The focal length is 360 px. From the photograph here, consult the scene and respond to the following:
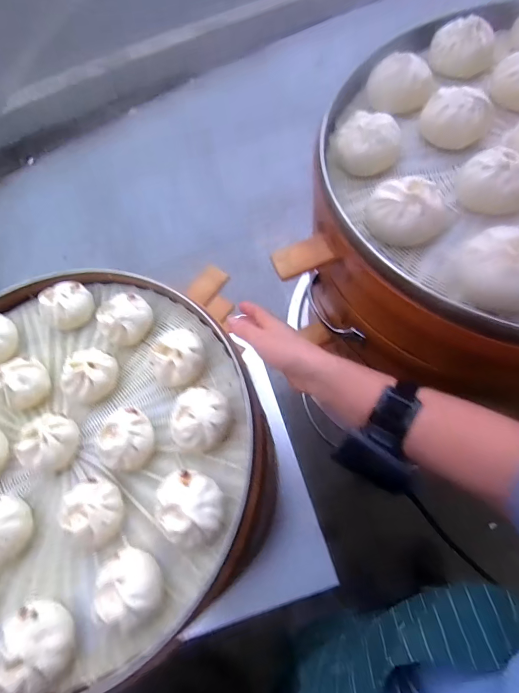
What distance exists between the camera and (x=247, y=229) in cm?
172.2

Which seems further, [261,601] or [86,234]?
[86,234]

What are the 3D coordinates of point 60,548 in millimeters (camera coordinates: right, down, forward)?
(-224, 227, 408)

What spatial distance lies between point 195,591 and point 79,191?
85.02 inches

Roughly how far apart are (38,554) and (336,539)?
0.78 m

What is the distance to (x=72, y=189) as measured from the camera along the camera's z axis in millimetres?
2007

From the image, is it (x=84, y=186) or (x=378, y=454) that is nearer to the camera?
(x=378, y=454)

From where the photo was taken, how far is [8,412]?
1.567 feet

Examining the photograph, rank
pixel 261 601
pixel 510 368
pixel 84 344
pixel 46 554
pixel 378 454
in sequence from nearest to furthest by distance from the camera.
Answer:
pixel 378 454 → pixel 510 368 → pixel 46 554 → pixel 84 344 → pixel 261 601

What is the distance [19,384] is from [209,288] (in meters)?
0.28

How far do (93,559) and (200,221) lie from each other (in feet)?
5.46

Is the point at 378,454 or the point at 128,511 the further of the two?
the point at 128,511

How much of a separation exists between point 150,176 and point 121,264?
0.50 metres

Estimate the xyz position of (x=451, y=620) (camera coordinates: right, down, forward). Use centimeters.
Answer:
(12.3, 17.5, 23.2)

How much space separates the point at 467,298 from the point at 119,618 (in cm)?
44.6

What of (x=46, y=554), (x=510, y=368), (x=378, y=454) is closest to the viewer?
(x=378, y=454)

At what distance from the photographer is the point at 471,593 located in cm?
24.6

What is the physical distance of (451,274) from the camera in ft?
1.19

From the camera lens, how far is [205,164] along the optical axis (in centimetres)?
187.8

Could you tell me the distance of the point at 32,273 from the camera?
1.79 metres

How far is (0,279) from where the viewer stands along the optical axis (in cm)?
179.0

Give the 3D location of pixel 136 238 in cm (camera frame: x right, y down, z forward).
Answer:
(-63.3, -55.5, 186.5)

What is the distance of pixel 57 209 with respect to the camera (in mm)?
1963
